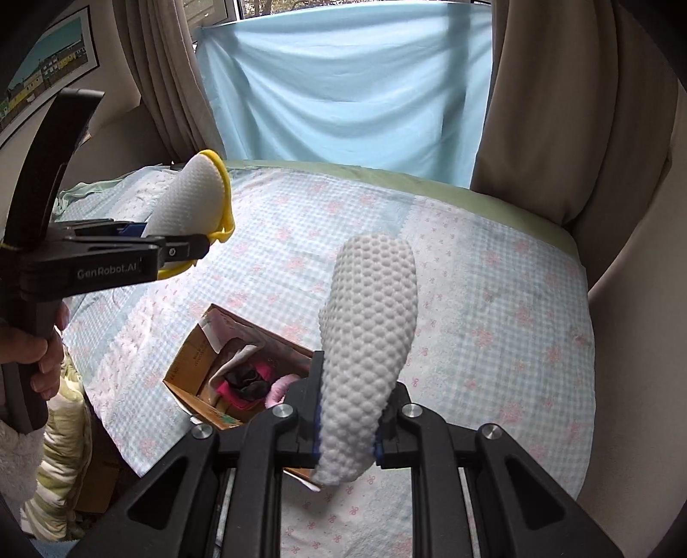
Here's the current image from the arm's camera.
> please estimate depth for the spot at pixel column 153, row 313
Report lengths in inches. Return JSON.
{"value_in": 21.9}
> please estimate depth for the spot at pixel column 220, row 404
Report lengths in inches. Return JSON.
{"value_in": 16.5}
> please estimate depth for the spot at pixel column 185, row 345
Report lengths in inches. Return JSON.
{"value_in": 15.5}
